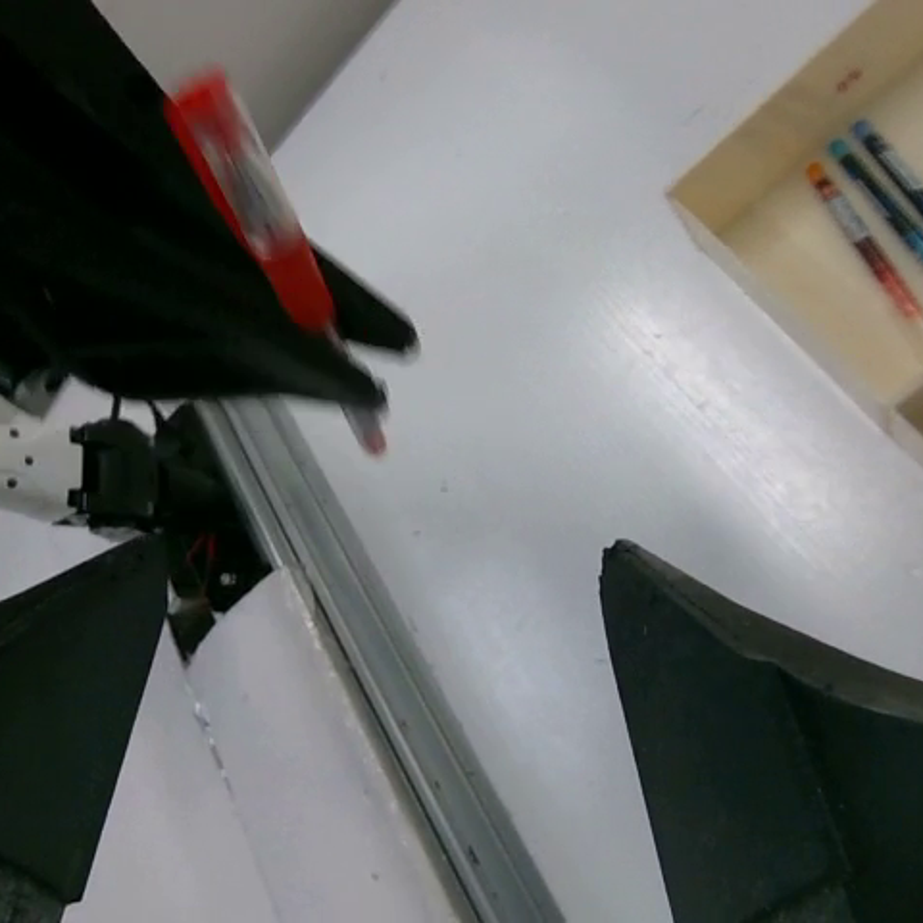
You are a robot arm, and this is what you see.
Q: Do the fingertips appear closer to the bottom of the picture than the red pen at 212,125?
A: yes
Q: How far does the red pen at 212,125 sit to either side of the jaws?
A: 25 mm left
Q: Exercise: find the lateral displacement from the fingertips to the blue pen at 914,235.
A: 280 mm right
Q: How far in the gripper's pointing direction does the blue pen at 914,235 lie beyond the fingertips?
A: 277 mm
